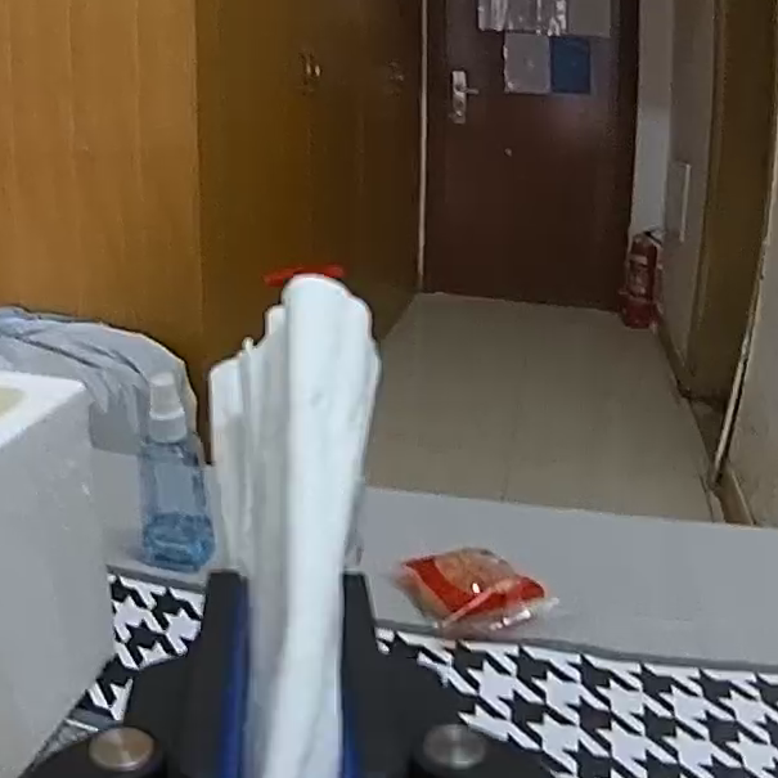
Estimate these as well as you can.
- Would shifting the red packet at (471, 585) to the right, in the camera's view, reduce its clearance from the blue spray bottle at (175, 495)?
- No.
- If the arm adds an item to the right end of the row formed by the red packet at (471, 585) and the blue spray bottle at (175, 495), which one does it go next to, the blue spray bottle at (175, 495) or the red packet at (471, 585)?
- The red packet.
